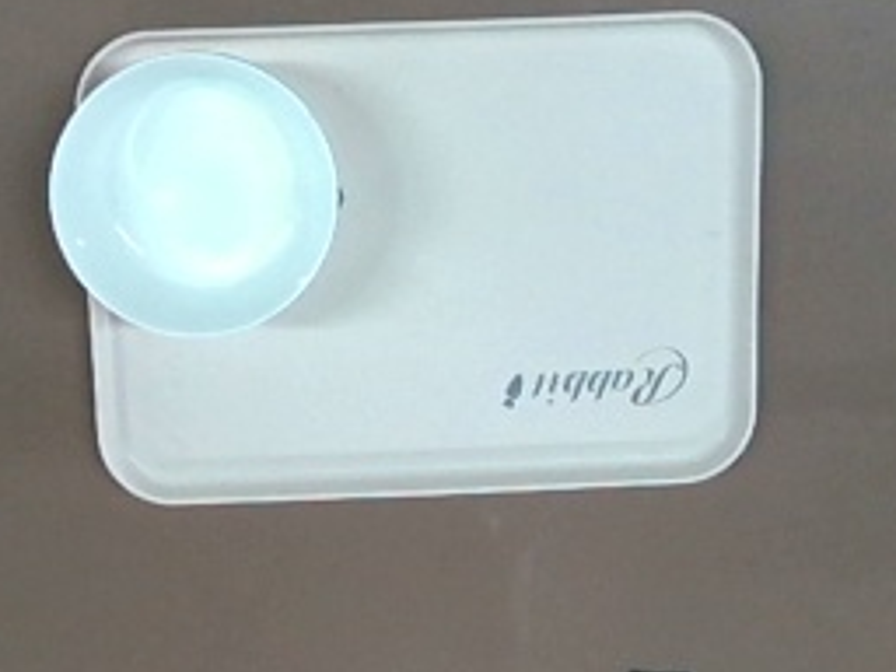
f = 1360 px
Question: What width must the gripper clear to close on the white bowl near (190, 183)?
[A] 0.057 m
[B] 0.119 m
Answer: [B]

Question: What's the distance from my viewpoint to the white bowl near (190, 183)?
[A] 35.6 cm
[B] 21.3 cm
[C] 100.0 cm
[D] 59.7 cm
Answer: [D]

